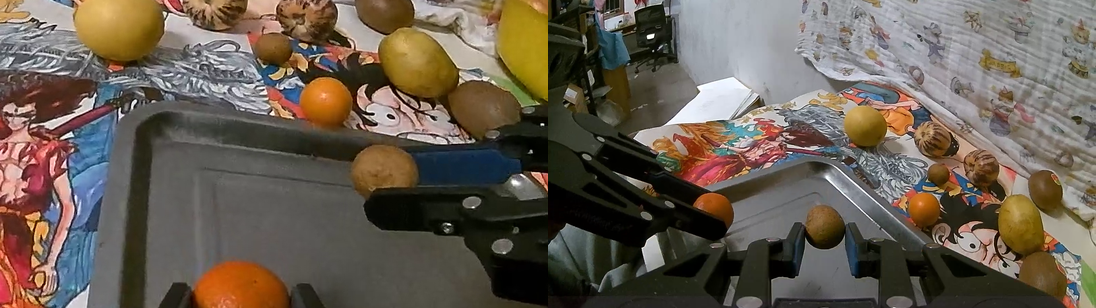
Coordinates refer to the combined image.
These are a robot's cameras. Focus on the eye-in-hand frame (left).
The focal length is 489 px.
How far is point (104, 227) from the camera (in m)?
0.201
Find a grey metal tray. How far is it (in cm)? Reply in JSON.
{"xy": [170, 222], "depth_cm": 23.2}
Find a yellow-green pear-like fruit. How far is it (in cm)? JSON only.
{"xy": [418, 62], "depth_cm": 37.2}
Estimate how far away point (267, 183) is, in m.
0.271
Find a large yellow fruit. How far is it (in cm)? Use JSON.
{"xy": [120, 22], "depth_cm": 31.1}
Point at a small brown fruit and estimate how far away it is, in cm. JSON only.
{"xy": [272, 48], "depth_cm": 37.2}
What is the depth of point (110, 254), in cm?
18.9
